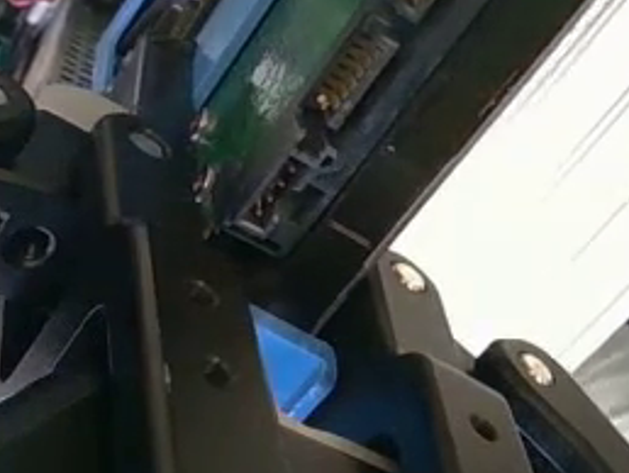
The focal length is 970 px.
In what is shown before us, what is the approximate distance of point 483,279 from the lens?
57.1 cm

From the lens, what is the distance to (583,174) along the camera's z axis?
542mm

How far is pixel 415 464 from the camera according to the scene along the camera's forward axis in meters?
0.099

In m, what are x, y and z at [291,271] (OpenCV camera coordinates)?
(-0.003, 0.004, 0.126)

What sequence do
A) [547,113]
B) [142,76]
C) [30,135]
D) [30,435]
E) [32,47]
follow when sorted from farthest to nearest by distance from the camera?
[547,113], [32,47], [142,76], [30,135], [30,435]

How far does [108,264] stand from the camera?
9.5cm

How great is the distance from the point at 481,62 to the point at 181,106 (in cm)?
4.5

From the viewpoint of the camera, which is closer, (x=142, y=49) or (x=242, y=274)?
(x=242, y=274)

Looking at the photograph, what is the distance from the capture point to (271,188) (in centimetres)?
12.3

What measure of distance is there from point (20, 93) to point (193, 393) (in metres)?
0.046

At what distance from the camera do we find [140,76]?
144 millimetres

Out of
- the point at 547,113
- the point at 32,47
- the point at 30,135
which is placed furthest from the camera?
the point at 547,113

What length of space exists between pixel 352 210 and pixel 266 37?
0.106 ft

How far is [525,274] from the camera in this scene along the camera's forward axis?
575 mm

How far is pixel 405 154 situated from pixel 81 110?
0.143ft

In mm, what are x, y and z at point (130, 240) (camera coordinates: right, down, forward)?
(-18, 0, 95)

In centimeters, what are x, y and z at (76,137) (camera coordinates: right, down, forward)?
(-3.0, -1.2, 11.8)

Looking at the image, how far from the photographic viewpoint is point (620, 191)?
554 millimetres

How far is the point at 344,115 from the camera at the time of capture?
11.9 cm

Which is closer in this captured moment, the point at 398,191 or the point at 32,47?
the point at 398,191

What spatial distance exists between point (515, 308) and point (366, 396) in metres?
0.486

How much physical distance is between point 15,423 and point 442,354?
5.9 centimetres

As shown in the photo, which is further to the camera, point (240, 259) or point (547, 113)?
point (547, 113)
